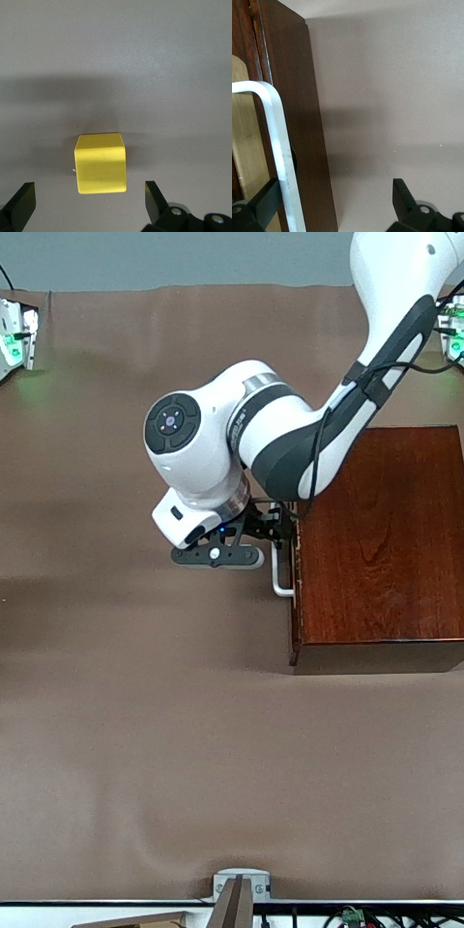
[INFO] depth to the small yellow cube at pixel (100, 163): 18.2 cm
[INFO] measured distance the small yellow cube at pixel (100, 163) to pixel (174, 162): 10.6 cm
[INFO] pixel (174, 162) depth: 24.0 cm
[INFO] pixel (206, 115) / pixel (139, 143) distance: 8.7 cm
